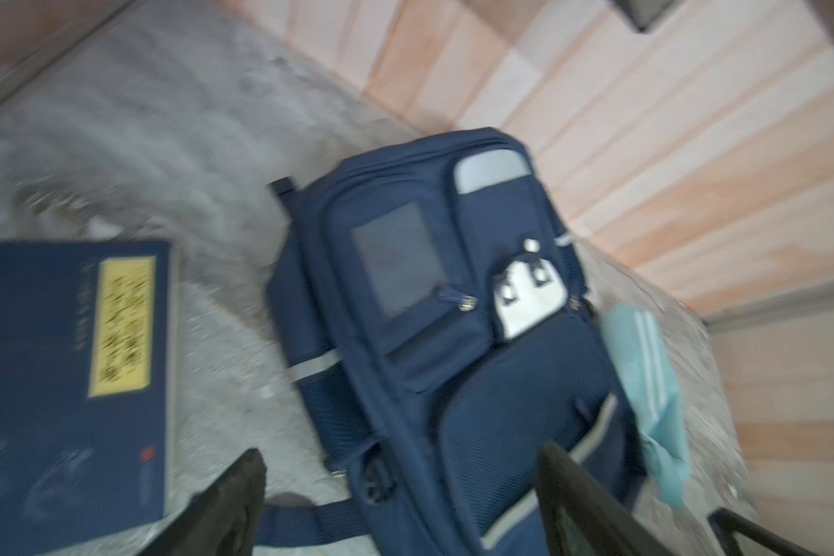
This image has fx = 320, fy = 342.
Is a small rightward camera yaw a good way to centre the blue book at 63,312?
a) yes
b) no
b)
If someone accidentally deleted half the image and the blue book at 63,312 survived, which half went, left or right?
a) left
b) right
b)
